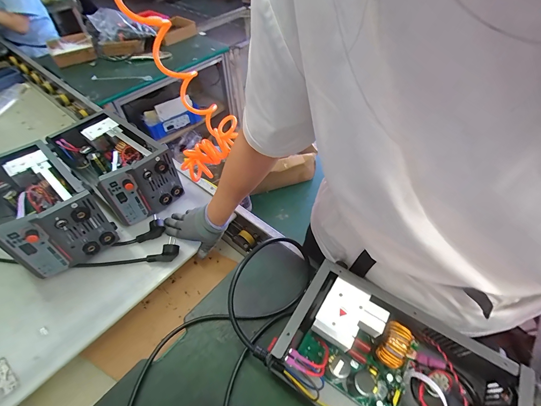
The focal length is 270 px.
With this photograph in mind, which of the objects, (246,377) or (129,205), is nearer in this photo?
(246,377)

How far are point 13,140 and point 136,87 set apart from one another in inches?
20.55

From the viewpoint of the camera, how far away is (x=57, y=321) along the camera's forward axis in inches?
20.92

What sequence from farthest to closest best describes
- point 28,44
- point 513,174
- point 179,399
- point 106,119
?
point 28,44
point 106,119
point 179,399
point 513,174

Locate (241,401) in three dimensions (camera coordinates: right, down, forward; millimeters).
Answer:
(-48, 321, 438)

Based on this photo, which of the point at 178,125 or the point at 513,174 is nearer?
the point at 513,174

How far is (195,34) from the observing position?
1572 mm

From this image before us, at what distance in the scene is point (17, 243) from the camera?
0.494 metres

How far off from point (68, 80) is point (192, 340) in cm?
122.6

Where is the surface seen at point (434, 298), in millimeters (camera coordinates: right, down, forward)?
(213, 124, 352)

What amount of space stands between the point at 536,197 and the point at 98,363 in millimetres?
695

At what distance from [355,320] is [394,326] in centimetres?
6.5

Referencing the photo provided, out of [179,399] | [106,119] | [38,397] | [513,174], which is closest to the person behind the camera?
[513,174]

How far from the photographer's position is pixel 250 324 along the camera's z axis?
513 millimetres

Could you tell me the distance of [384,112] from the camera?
0.206 meters

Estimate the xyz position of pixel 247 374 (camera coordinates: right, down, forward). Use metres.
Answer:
(-0.039, 0.290, 0.461)

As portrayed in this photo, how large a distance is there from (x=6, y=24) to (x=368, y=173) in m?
1.942

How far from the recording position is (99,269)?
600 millimetres

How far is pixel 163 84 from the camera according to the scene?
3.999ft

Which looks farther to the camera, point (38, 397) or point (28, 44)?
point (28, 44)

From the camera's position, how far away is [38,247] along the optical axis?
1.726 ft

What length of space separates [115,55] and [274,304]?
1398 mm

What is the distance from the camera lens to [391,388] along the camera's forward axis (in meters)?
0.379
